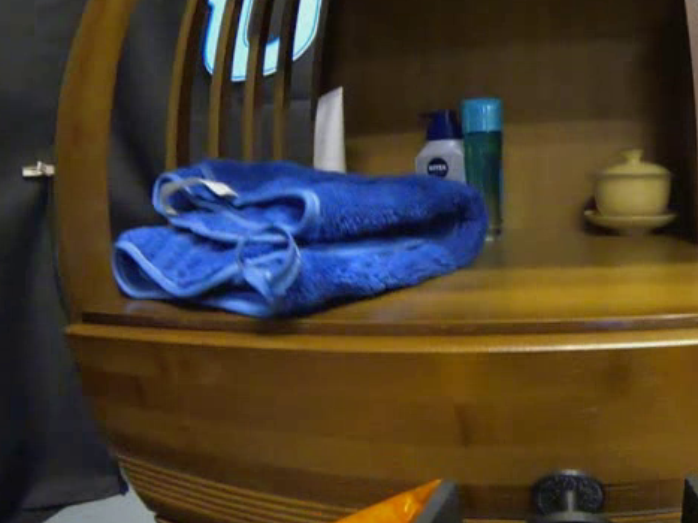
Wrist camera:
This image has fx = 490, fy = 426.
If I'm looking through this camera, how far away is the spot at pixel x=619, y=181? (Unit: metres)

The depth is 0.353 metres.

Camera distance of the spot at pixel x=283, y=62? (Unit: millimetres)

The depth is 442 millimetres.

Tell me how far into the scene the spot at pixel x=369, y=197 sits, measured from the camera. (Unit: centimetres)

I'd estimate 24.0 centimetres.

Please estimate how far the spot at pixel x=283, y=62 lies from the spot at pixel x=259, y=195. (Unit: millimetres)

approx 256 millimetres

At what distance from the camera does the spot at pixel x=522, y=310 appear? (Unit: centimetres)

The camera is 16.8 centimetres from the spot at pixel x=522, y=310.

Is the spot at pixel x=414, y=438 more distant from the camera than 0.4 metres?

Nope.

